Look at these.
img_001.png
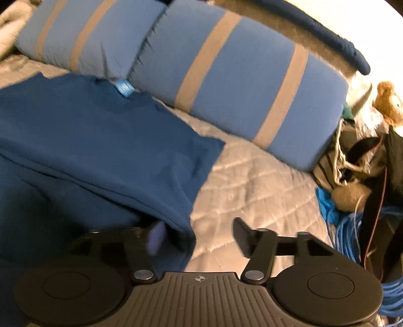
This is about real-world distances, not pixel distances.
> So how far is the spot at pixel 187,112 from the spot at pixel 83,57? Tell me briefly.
Somewhere around 36.2 cm.
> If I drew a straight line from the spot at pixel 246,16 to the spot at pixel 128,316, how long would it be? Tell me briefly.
67.6 cm
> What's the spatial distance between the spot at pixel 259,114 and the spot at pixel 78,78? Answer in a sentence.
They're about 44.0 cm apart.
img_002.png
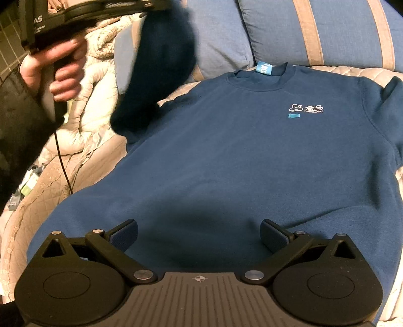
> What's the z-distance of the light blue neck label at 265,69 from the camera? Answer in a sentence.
That's 39.2 cm.
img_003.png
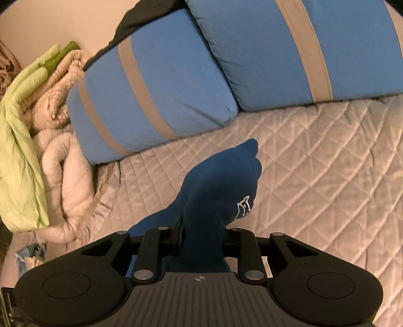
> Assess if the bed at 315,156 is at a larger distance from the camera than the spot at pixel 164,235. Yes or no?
yes
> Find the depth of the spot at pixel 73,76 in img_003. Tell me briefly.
57.0 cm.
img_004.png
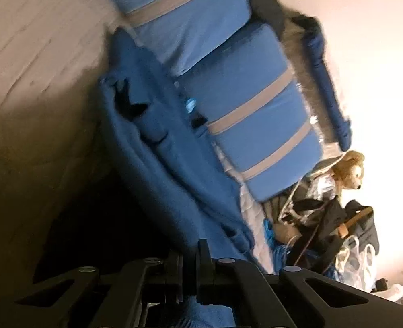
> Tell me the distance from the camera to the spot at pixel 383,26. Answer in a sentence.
I'd estimate 103.2 cm.
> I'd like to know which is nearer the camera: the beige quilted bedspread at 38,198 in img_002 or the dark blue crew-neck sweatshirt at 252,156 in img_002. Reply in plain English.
The dark blue crew-neck sweatshirt, by the look of it.
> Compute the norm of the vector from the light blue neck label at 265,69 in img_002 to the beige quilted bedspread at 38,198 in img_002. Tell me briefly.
roughly 86.5 cm
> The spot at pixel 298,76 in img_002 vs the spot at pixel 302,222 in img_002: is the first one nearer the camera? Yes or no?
no
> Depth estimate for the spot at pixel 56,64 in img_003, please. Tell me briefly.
53.1 cm.
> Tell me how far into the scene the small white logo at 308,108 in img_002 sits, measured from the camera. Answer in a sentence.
It's roughly 26.4 cm from the lens.
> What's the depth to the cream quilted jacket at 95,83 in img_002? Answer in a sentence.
That's 62.1 cm.
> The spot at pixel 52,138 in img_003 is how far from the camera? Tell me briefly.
About 55.1 cm.
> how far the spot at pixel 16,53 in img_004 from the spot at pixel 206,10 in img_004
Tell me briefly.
53.1 cm
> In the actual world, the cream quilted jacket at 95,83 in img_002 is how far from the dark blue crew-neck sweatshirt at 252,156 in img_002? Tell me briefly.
Somewhere around 71.5 cm.
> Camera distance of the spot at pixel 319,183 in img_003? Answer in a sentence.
Its depth is about 23.7 cm.
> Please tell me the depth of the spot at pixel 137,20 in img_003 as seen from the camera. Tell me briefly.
Approximately 31.4 cm.
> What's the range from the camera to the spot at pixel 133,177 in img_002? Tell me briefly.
Around 31.6 cm.
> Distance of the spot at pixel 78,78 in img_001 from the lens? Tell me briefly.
Depth: 33.0 cm.
